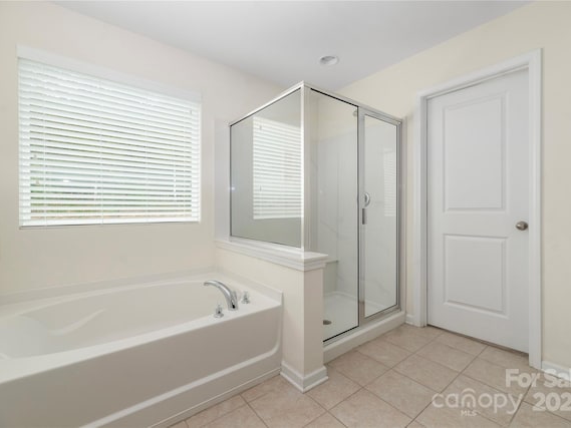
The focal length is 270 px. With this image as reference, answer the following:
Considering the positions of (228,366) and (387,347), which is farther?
(387,347)

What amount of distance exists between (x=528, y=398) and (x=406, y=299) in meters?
1.05

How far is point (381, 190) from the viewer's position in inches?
92.7

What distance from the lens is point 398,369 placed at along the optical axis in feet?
5.69

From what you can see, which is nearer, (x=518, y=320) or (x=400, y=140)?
(x=518, y=320)

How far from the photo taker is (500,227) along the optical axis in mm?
1950

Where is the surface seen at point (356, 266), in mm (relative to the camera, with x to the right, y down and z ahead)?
(580, 424, 2194)

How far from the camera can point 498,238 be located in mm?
1966

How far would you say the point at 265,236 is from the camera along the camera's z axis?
7.04 feet

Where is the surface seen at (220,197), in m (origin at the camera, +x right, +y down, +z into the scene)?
(-0.60, -0.15, 2.51)

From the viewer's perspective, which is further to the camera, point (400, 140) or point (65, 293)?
point (400, 140)

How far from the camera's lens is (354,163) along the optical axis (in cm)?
217

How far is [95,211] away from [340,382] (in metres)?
2.00

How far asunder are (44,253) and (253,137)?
169 centimetres

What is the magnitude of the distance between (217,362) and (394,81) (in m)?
2.67

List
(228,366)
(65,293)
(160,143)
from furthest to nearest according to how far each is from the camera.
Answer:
(160,143)
(65,293)
(228,366)

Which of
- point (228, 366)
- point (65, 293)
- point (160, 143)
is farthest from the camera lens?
point (160, 143)

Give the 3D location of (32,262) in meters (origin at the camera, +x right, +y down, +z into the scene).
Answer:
(-1.62, 0.31, 1.76)

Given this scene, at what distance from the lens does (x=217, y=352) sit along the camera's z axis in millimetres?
1460

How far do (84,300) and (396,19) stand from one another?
114 inches

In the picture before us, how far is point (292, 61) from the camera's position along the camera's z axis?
2458 millimetres

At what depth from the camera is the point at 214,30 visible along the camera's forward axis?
6.66 ft

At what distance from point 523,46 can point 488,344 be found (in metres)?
2.10
